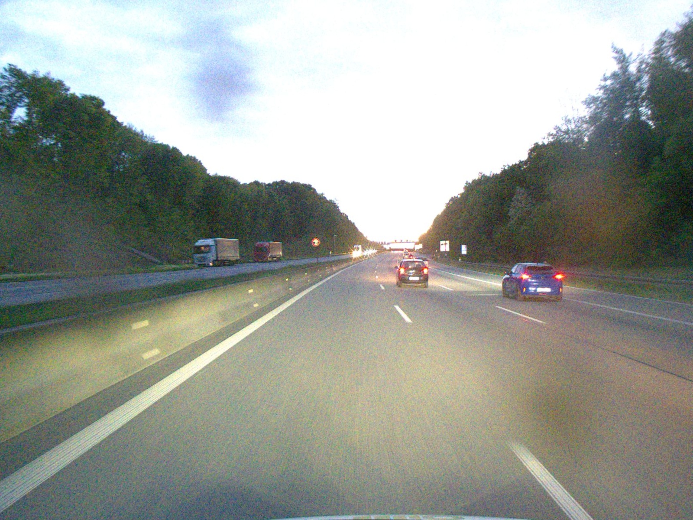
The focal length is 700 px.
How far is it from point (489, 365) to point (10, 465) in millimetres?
6760

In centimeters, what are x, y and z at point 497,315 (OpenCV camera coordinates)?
(422, 149, 1944)

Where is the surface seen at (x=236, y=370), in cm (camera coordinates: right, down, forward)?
(-151, 146, 971)

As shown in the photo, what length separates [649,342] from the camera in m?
13.4

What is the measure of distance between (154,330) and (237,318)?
20.8 feet

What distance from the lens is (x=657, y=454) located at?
5.67m

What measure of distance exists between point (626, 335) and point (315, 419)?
1014cm

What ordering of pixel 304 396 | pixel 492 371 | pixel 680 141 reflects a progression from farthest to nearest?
pixel 680 141, pixel 492 371, pixel 304 396

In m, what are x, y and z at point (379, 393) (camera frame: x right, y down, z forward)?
(0.38, 1.47, 8.11)

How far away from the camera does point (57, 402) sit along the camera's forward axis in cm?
681

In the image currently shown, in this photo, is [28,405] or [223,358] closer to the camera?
[28,405]

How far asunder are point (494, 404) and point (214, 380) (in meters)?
3.51

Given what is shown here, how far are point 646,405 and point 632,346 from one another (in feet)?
18.6

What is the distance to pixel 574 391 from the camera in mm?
8198

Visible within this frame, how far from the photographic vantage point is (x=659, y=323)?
1715 centimetres

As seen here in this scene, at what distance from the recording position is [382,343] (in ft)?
42.2

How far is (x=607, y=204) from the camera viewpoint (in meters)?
65.3

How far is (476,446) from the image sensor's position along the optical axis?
579 cm

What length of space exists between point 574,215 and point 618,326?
62.5m

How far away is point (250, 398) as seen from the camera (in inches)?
303

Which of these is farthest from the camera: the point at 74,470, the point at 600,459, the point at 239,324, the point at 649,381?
the point at 239,324

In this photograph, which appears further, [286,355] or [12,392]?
[286,355]
